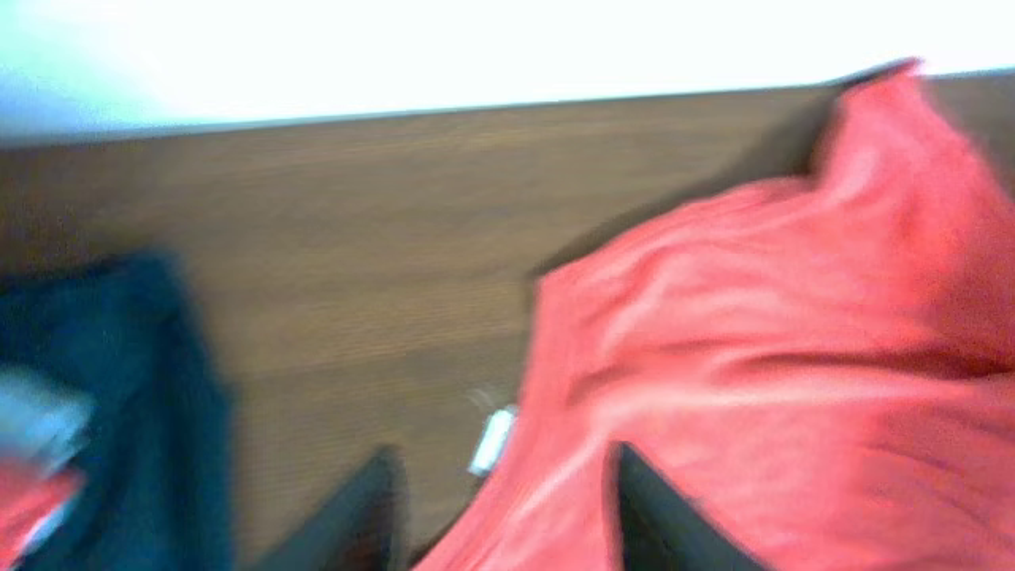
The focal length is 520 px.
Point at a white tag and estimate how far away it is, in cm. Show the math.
Location: (501, 419)
Endpoints: (479, 475), (505, 408)
Span in the image = sqrt((505 - 479)**2 + (475 - 408)**2) = 72 px
Physical span ~ 3.7 cm
Distance from the camera = focal length * physical span / span in the image = 520 * 3.7 / 72 = 26.7 cm
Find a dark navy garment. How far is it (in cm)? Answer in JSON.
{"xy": [97, 324], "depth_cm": 22.3}
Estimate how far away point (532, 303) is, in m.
0.300
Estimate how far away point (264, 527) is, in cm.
25.2
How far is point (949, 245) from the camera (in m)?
0.356
